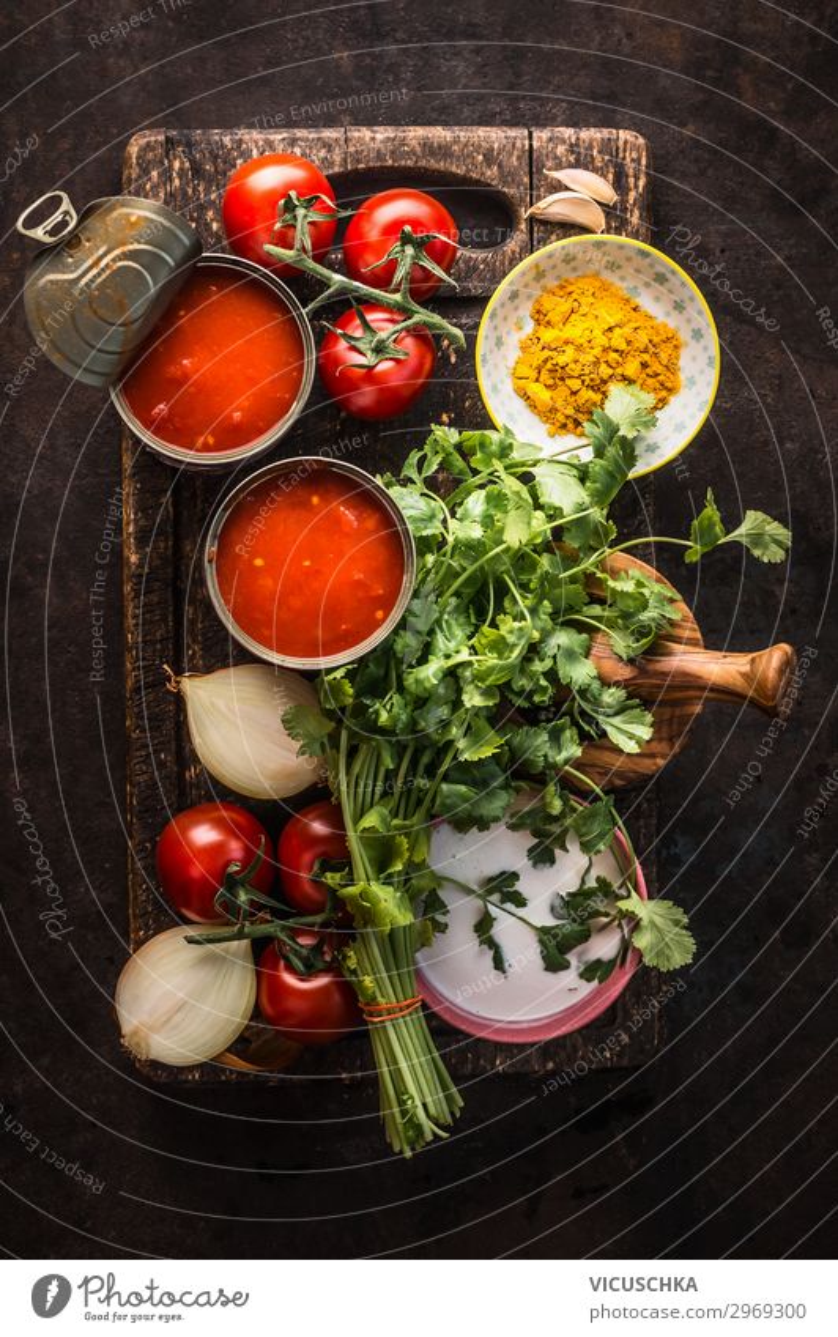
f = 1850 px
Measure the width of the pink ceramic bowl seen at (548, 1022) from the image. Tell me briefly. Probably around 8 centimeters.
gripper aperture needed for the floral patterned bowl seen at (640, 285)? Tell me briefly. roughly 10 centimeters
Jaw opening for the open tin can of tomato sauce seen at (169, 329)? Tell me briefly. Probably around 7 centimeters.
What's the real length of the open tin can of tomato sauce seen at (169, 329), longest dimension? Tell me briefly. Probably 13 centimeters.
